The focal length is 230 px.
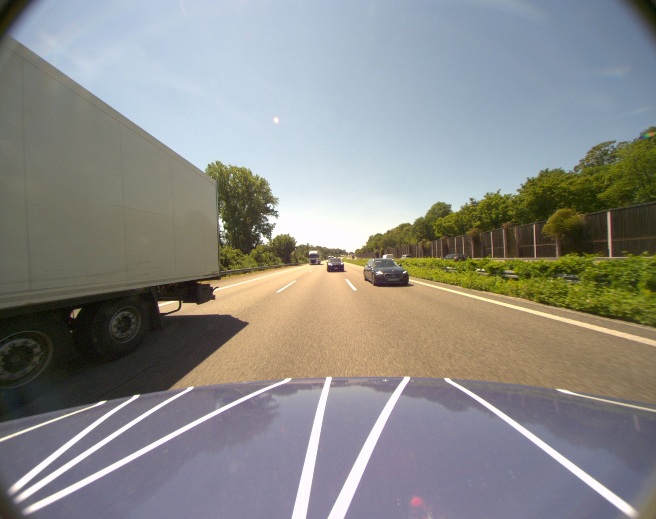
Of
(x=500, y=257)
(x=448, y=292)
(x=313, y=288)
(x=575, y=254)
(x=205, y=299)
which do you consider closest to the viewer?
(x=205, y=299)

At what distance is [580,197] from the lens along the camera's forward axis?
28.6 metres

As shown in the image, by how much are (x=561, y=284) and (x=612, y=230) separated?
26.5 metres

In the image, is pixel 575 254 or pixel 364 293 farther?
pixel 575 254

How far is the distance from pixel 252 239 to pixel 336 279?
214ft

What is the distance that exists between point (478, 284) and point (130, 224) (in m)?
11.8

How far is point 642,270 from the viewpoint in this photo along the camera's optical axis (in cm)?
574

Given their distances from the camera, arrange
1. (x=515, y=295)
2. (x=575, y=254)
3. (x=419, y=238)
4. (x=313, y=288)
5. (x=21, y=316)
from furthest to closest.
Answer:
1. (x=419, y=238)
2. (x=575, y=254)
3. (x=313, y=288)
4. (x=515, y=295)
5. (x=21, y=316)

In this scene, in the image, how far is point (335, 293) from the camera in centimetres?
1091

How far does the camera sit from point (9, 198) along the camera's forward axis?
2441mm

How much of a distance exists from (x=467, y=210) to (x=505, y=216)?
33.3ft

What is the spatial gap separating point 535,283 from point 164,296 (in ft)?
36.2

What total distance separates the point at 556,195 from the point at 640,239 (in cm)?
1117

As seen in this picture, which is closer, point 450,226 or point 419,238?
point 450,226

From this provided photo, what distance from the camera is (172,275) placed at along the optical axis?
4.90m

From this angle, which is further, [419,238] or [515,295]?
[419,238]

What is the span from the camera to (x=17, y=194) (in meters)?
2.51

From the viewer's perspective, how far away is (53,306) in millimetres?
2808

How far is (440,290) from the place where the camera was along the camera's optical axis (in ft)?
36.0

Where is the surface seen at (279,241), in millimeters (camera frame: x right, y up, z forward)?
(-11837, 4933, 54345)

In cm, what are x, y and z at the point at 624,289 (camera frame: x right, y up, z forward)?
(742, -68, 578)

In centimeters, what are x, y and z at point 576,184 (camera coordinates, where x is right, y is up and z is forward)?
(3017, 949, 2814)

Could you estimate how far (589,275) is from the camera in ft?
20.9
